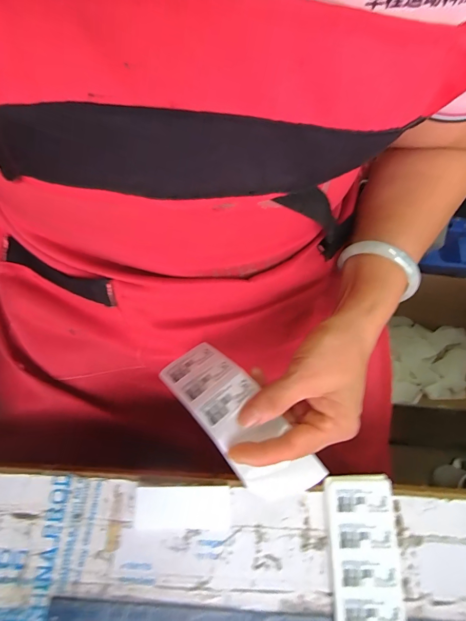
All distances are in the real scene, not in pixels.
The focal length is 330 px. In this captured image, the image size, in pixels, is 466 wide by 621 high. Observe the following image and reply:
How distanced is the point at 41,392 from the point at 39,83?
290 millimetres

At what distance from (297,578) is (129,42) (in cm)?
36.9

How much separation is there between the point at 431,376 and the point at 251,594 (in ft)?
3.203

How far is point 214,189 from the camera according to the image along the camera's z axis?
18.7 centimetres

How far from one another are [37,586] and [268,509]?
0.194 m

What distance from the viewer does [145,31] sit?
13.4 centimetres

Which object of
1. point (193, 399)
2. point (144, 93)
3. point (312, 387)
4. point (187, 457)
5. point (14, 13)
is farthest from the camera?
point (187, 457)

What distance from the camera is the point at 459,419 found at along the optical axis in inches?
39.79

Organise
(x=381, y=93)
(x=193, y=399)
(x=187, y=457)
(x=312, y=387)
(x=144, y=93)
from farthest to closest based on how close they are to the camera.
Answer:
1. (x=187, y=457)
2. (x=193, y=399)
3. (x=312, y=387)
4. (x=381, y=93)
5. (x=144, y=93)

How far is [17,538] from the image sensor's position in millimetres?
268

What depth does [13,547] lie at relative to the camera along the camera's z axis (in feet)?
0.874

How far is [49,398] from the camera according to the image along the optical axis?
336 mm

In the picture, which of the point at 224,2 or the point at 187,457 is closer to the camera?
the point at 224,2

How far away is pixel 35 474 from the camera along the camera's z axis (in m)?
0.280

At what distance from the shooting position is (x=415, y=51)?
16.2 cm

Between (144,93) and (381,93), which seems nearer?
(144,93)

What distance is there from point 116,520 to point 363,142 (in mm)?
343

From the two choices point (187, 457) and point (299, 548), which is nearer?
point (299, 548)

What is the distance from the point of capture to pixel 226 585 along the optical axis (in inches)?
10.35

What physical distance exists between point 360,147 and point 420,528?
0.307 m

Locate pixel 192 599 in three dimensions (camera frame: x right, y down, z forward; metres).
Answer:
(-0.033, 0.231, 0.259)

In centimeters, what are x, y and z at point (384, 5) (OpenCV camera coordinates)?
(6.6, -13.3, 14.1)

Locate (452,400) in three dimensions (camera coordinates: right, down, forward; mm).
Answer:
(702, 288, 1040)
